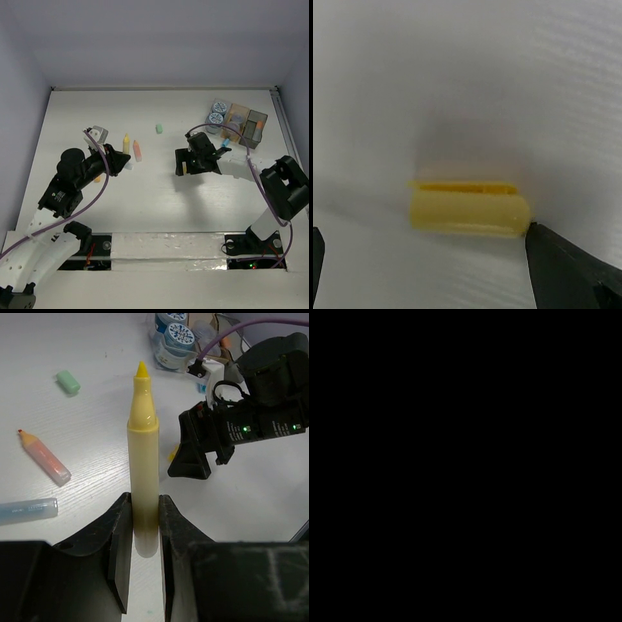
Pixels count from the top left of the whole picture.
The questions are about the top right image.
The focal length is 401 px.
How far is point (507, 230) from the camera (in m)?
0.141
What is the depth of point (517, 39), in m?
0.128
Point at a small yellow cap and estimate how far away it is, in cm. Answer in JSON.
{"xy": [469, 212], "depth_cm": 14.1}
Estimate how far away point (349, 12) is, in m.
0.138
